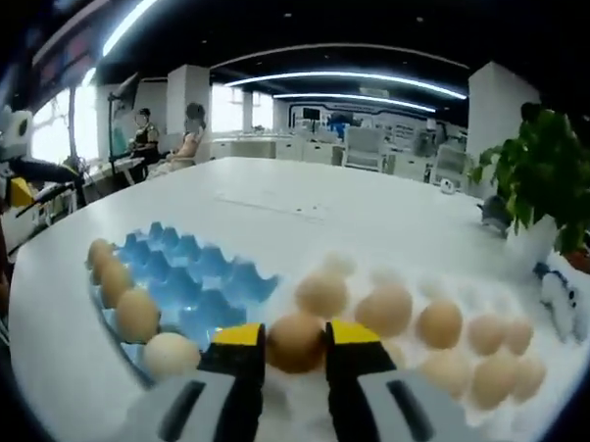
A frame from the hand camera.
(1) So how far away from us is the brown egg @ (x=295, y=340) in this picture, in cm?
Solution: 9.9 cm
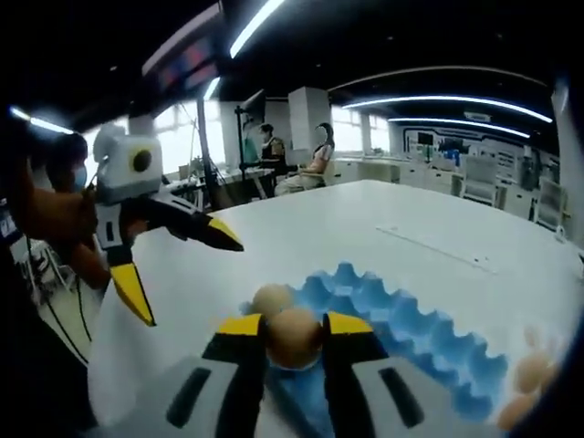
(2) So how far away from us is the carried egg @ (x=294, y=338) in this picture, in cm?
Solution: 9.4 cm
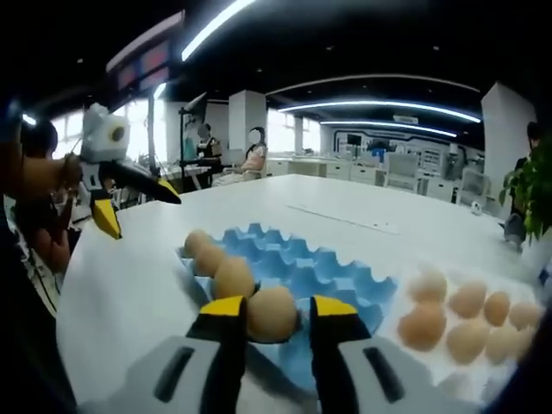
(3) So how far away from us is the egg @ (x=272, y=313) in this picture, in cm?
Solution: 10.4 cm
